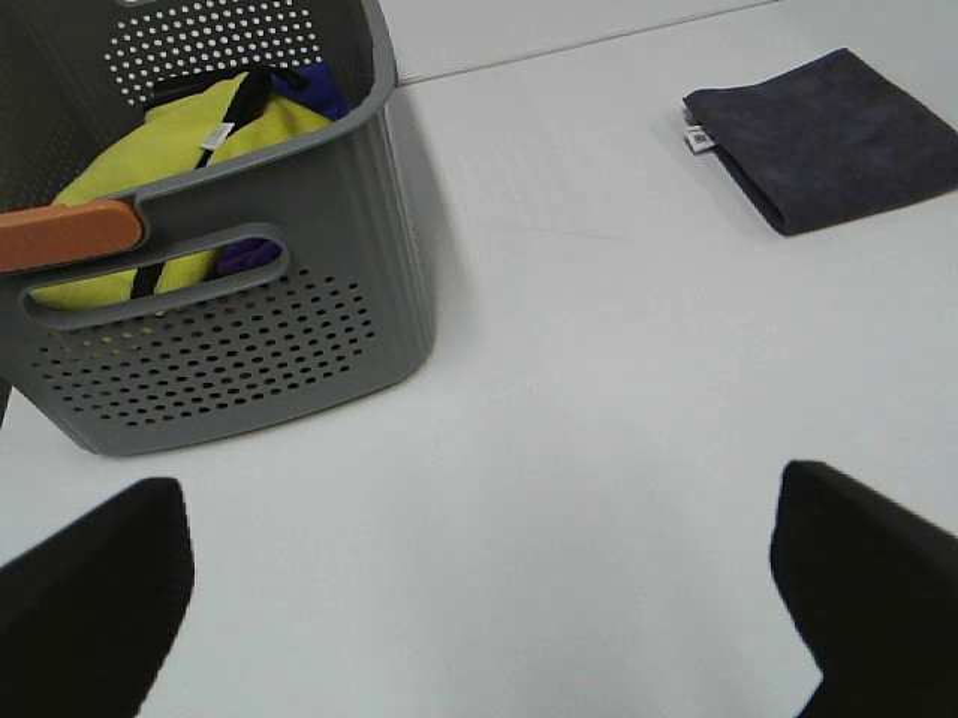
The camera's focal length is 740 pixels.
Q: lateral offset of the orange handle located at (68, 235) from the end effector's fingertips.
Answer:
157 millimeters to the left
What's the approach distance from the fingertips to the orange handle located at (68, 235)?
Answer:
185 millimeters
